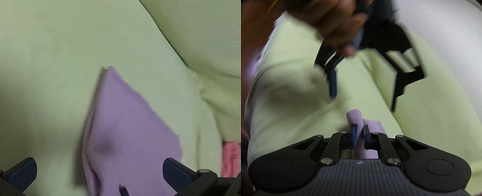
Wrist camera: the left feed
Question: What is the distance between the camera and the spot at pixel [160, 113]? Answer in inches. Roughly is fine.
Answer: 15

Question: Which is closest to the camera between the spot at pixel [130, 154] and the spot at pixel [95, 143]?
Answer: spot at pixel [95, 143]

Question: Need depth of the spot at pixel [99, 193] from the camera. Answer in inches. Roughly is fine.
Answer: 7

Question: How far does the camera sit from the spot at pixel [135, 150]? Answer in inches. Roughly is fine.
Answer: 11

